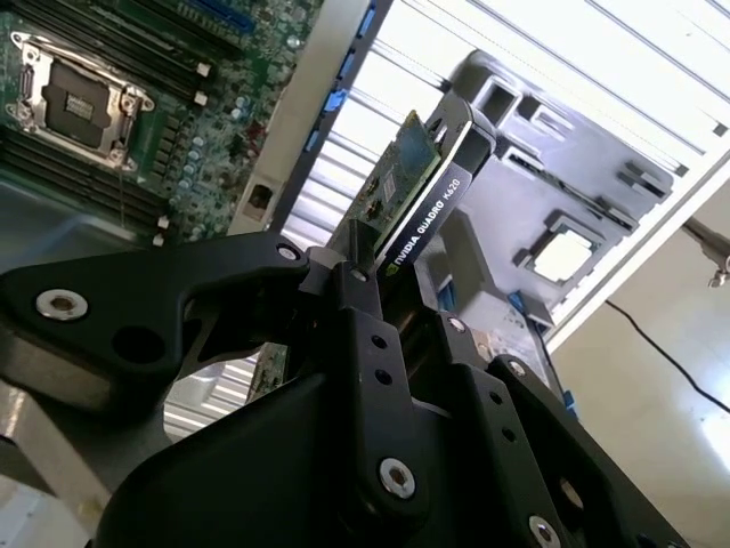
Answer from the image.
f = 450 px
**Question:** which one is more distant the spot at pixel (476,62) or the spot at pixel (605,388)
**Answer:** The spot at pixel (605,388), by depth.

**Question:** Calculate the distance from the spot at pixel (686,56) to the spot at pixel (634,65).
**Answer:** Close to 3.8 cm.

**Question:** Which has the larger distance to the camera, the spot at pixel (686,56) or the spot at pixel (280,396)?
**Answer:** That's the spot at pixel (686,56).

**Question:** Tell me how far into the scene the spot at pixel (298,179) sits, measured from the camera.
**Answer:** Close to 37.9 cm.

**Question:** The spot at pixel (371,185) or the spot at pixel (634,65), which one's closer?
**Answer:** That's the spot at pixel (371,185).

